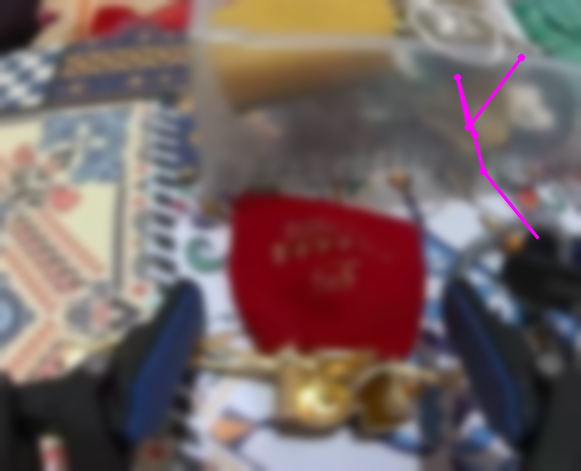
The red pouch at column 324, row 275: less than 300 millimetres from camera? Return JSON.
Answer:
{"value": true}
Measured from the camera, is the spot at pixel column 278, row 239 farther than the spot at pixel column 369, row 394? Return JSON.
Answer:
{"value": true}
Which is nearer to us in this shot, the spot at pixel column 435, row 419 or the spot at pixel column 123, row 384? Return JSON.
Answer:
{"value": "spot at pixel column 123, row 384"}
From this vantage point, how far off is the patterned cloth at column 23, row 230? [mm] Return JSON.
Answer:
{"value_mm": 143}
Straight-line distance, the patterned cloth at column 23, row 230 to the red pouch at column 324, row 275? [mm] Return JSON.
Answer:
{"value_mm": 128}
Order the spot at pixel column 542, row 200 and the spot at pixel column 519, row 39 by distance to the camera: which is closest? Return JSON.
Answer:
{"value": "spot at pixel column 519, row 39"}
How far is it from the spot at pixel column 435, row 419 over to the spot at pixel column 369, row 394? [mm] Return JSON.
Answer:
{"value_mm": 28}
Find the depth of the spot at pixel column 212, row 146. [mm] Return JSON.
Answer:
{"value_mm": 134}
